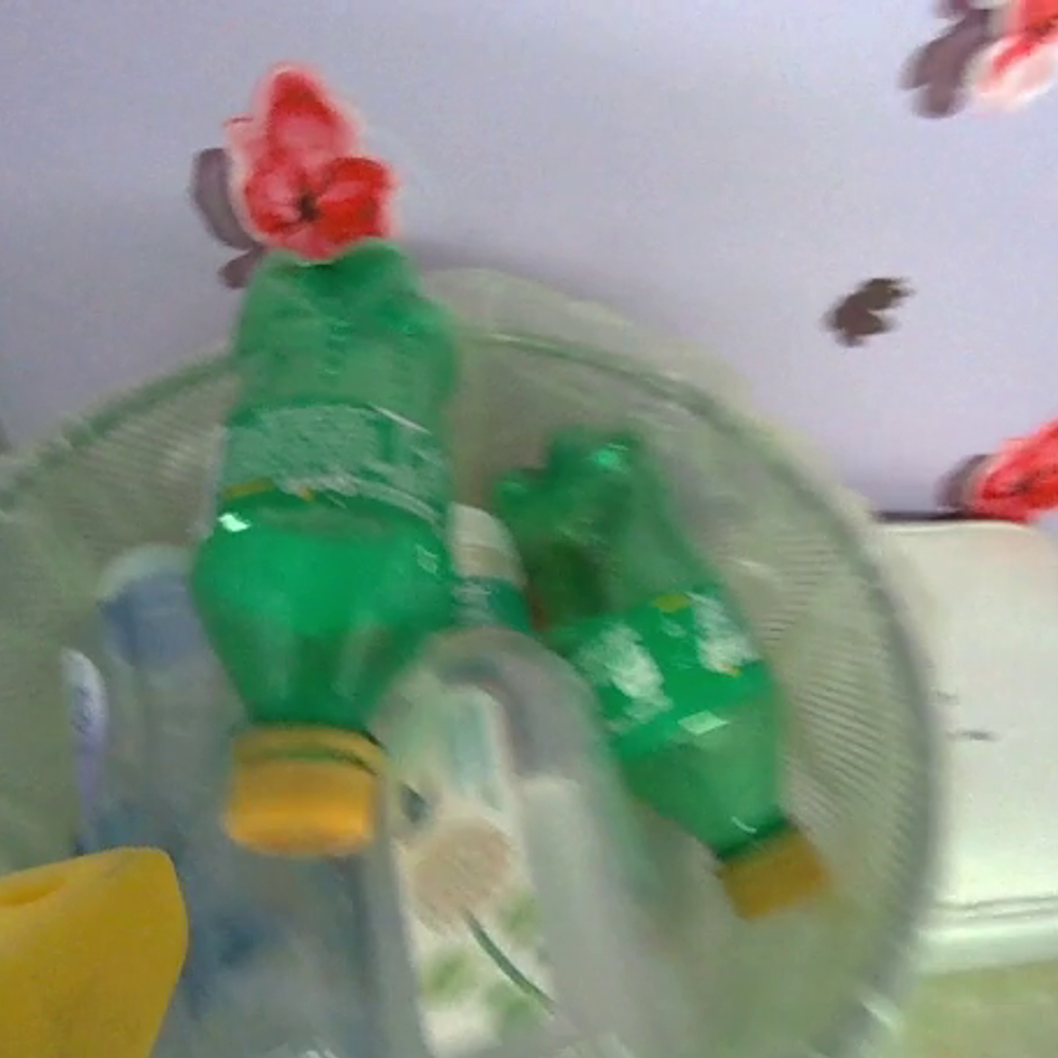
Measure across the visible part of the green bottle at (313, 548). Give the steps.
Physical span ~ 5.5 cm
Edges: (201, 546), (449, 551)
Span in the image = sqrt((449 - 201)**2 + (551 - 546)**2) = 248 px
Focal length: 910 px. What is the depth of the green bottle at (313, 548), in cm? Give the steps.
Depth = focal length * physical span / span in the image = 910 * 5.5 / 248 = 20.2 cm
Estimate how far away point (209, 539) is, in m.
0.20
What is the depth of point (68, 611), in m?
0.26
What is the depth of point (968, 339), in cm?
45.8
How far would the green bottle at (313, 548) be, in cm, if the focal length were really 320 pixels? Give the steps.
Depth = focal length * physical span / span in the image = 320 * 5.5 / 248 = 7.1 cm
